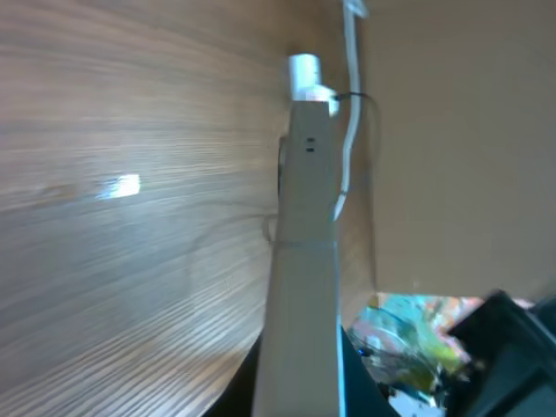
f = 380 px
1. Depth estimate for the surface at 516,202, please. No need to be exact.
approx. 33 inches
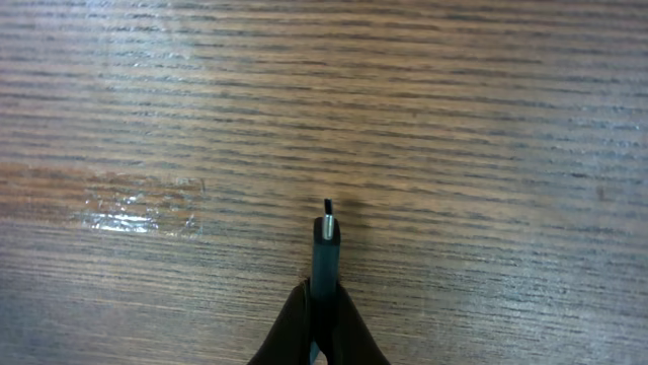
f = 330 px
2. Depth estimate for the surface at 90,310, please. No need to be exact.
approx. 4 inches
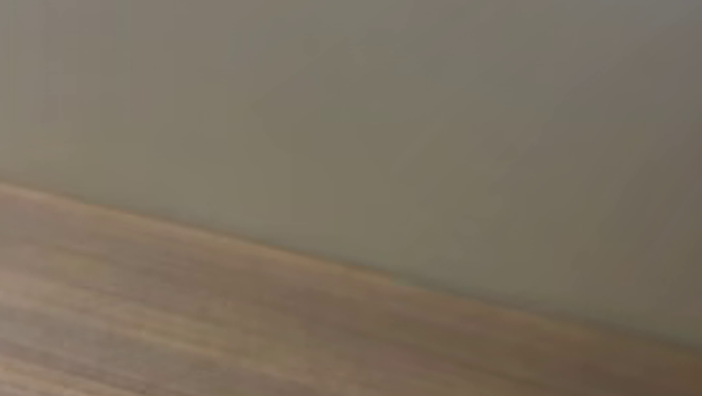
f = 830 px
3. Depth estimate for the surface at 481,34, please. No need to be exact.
approx. 23 inches
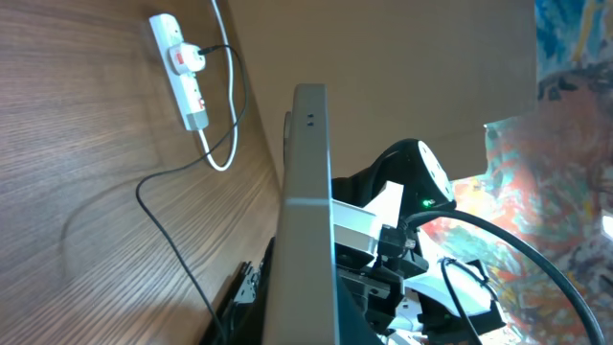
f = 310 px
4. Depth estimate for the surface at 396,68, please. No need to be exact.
approx. 34 inches
